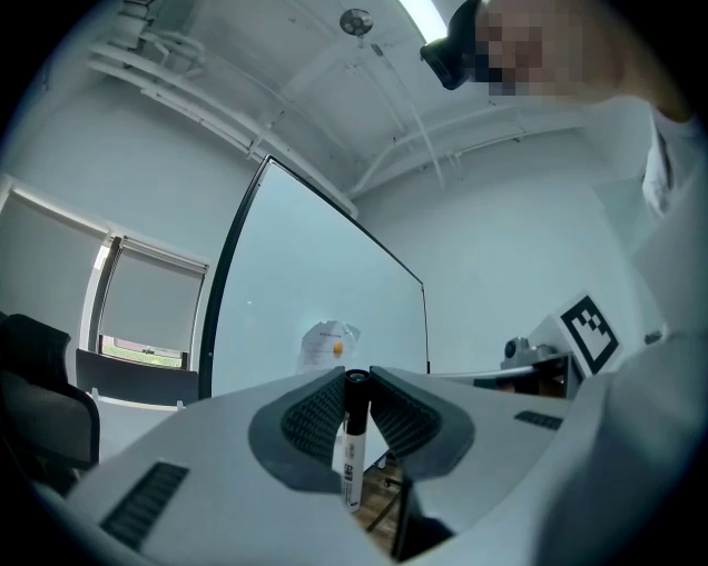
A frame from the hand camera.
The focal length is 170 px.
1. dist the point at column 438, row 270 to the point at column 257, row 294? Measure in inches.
63.8 inches.
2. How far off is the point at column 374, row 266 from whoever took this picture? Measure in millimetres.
655 millimetres.
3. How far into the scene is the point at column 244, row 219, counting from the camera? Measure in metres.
0.280 metres.
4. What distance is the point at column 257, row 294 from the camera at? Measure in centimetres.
28.2 centimetres.
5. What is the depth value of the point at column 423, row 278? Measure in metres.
1.614 metres.
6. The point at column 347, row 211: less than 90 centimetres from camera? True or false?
False.
